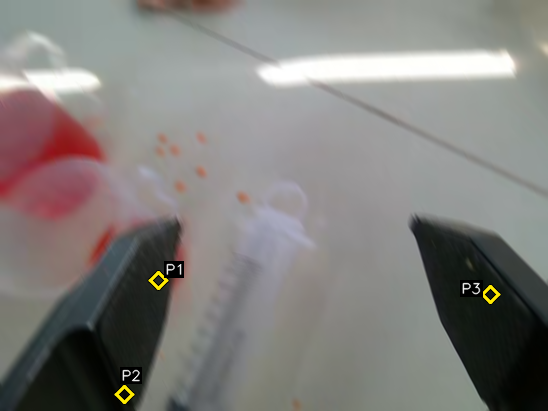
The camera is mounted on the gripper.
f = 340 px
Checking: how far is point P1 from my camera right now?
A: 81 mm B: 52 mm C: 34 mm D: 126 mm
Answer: A: 81 mm
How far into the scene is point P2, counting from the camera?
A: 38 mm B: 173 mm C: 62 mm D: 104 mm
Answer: C: 62 mm
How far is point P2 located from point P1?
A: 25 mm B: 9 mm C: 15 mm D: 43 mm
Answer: A: 25 mm
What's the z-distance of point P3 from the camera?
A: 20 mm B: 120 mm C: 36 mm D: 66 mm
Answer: D: 66 mm
